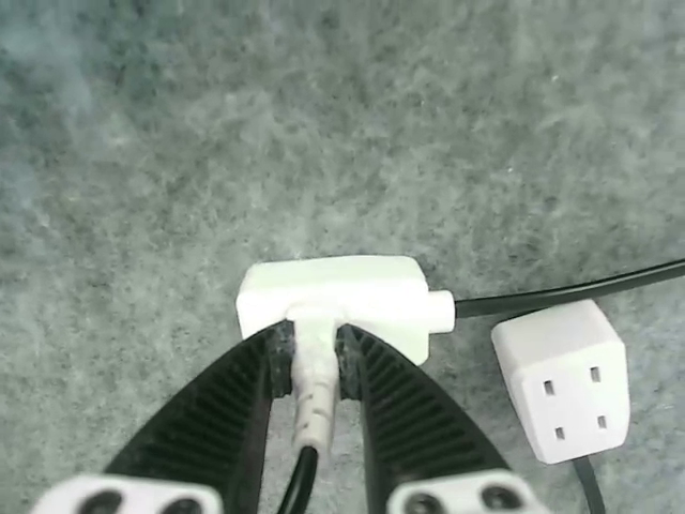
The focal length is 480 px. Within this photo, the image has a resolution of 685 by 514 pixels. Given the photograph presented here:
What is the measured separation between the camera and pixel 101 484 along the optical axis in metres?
0.07

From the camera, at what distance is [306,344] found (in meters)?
0.13

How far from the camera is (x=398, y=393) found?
10.5cm

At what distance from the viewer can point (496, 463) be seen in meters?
0.09

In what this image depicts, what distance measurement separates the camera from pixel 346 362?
120 mm

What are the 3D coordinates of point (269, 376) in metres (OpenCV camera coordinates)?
(-0.020, 0.028, 0.115)

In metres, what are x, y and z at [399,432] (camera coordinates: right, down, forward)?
(0.009, 0.034, 0.093)

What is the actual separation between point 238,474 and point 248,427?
0.039 ft

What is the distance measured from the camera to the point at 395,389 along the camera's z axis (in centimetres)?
10.6

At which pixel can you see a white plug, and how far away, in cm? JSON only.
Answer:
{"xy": [313, 409], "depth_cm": 11.1}

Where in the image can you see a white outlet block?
(333,299)

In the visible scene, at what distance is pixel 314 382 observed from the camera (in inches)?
4.61

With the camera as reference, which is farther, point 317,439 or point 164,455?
point 317,439

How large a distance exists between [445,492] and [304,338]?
0.06 meters

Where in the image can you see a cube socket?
(562, 375)

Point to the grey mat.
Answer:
(162,161)

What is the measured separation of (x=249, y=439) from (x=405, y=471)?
3.0cm

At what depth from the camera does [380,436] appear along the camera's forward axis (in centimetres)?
9.2
